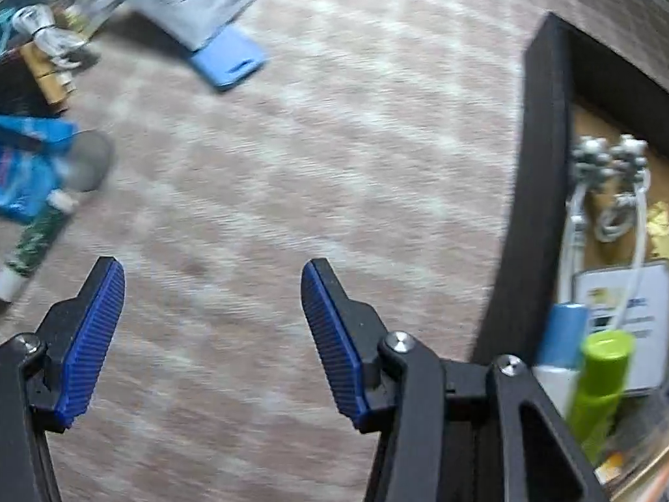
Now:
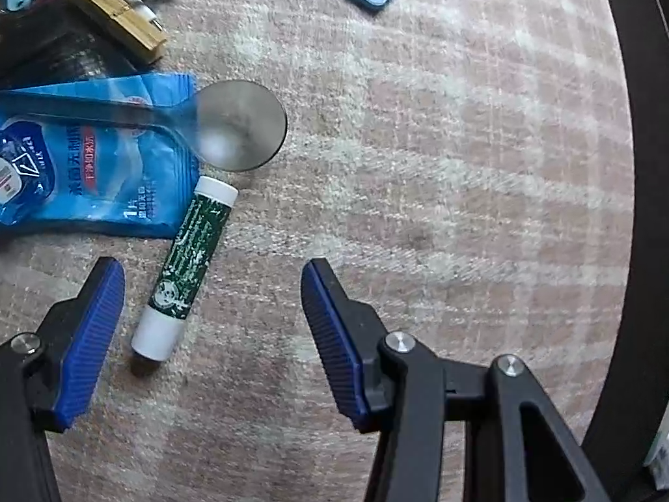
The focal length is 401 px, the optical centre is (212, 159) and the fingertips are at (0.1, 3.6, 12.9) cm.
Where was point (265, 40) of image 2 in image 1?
[133, 105]
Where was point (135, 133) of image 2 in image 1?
[31, 155]
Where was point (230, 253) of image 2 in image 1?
[63, 245]
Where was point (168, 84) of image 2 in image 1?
[59, 127]
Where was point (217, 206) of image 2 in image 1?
[55, 210]
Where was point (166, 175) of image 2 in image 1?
[40, 185]
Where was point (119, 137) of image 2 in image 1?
[22, 156]
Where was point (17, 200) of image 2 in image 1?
out of view
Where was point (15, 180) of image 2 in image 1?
out of view
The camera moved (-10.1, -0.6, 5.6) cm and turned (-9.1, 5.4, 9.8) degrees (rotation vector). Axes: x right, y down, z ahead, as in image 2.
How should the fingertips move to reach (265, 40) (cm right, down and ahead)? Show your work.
In image 1: (133, 105)
Lens distortion: small
Corrected for the turn = (133, 105) rotated by (9.1, -5.4, -9.8) degrees = (75, 55)
Disparity in x = 75 − 265 = -190 px
Pixels from centre = 75 − 212 = -137 px
Depth = (focal length × move right − pixels from centre × move ahead) ÷ disparity = (401 × (-10.1) − (-137) × 5.6) ÷ (-190) = (-4050.1 − (-767.2)) ÷ (-190) = -3282.9 ÷ (-190) = 17.3 cm
Right of the camera ≈ 2.4 cm
Down from the camera ≈ -5.4 cm
From the fingertips = (right, down, depth) − fingertips = (2.4, -5.4, 17.3) − (0.1, 3.6, 12.9) = (2.3, -9.0, 4.4) cm
Between the fingers? no
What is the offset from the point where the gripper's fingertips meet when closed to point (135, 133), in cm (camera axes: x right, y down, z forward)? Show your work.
In image 1: (31, 155)
Lens distortion: too large to triangulate
Estimated depth ≈ 15.4 cm
Right of the camera = (x − centre x) × depth ÷ focal length = (135 − 212) × 15.4 ÷ 401 = -3.0 cm
Down from the camera = (y − centre y) × depth ÷ focal length = (133 − 159) × 15.4 ÷ 401 = -1.0 cm
From the fingertips = (right, down, depth) − fingertips = (-3.0, -1.0, 15.4) − (0.1, 3.6, 12.9) = (-3.1, -4.6, 2.5) cm
Between the fingers? no
